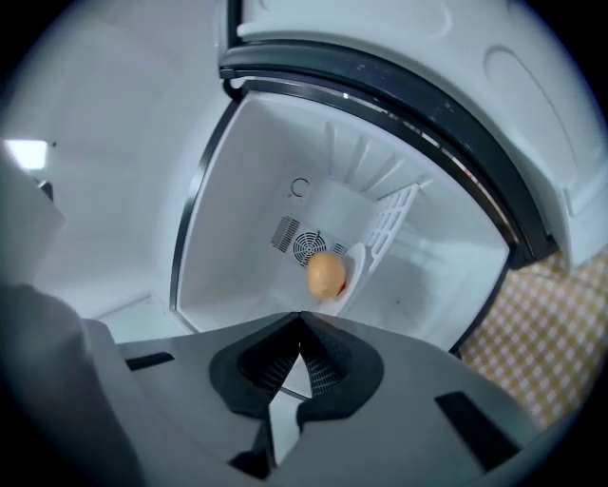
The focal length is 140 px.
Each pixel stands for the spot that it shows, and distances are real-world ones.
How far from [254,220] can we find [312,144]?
0.625 ft

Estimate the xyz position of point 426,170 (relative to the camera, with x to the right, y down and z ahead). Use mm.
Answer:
(135, -77, 121)

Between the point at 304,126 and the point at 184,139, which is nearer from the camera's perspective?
the point at 304,126

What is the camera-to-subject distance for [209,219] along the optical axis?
0.185 m

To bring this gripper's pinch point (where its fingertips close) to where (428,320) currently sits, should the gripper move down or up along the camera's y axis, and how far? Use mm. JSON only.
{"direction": "down", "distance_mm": 93}

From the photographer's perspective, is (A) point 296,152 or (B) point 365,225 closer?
(A) point 296,152

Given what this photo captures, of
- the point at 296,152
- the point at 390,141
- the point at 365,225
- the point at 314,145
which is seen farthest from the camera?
the point at 365,225

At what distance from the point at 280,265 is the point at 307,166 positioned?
0.855 feet

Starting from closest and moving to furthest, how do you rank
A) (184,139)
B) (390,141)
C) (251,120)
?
1. (390,141)
2. (251,120)
3. (184,139)

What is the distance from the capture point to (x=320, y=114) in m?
0.127

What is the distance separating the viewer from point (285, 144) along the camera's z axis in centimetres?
23.8

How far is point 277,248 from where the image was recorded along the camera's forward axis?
0.375 meters

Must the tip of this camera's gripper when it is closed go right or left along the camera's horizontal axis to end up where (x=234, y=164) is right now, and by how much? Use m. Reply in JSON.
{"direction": "left", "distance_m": 0.090}

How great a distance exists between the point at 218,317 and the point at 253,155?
29.9 cm

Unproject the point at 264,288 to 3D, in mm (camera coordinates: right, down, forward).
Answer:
(-110, 136, 388)

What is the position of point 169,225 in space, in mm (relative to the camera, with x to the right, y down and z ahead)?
(-978, -107, 822)

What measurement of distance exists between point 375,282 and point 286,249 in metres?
0.241

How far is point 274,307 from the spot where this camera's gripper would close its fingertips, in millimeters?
274

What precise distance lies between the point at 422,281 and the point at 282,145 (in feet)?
1.312

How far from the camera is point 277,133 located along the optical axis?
20.0 centimetres

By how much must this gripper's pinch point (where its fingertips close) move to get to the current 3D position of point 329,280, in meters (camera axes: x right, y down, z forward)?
(0.044, 0.003, 0.093)

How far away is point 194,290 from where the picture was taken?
0.687 feet

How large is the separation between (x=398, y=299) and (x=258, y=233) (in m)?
0.387

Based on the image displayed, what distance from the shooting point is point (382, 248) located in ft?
0.548

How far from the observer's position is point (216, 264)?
238 millimetres

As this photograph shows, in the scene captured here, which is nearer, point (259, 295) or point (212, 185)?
point (212, 185)

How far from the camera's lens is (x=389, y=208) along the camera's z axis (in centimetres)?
20.9
